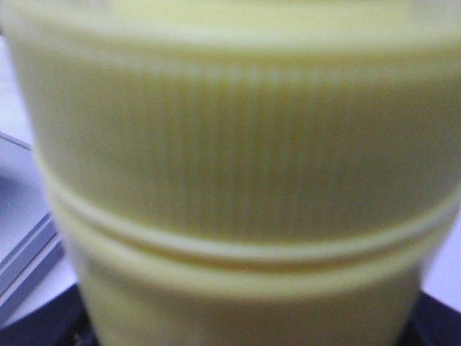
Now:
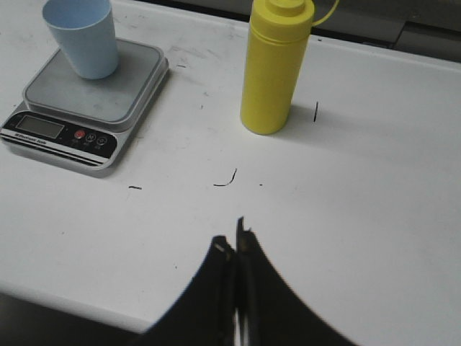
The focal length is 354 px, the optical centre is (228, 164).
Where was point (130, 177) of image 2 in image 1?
out of view
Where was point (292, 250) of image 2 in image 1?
out of view
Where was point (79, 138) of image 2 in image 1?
out of view
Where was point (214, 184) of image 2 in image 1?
out of view
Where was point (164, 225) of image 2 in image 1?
out of view
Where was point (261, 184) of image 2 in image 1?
out of view
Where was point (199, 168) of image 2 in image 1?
out of view
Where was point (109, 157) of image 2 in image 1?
out of view
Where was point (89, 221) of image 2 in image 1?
out of view
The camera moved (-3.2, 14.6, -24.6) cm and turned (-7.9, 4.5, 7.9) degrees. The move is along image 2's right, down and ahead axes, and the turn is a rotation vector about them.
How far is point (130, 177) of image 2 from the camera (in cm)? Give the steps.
In image 1: out of view, so can't triangulate
Estimated depth ≈ 42.1 cm
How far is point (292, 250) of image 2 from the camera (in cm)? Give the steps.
In image 1: out of view, so can't triangulate
Estimated depth ≈ 37.9 cm
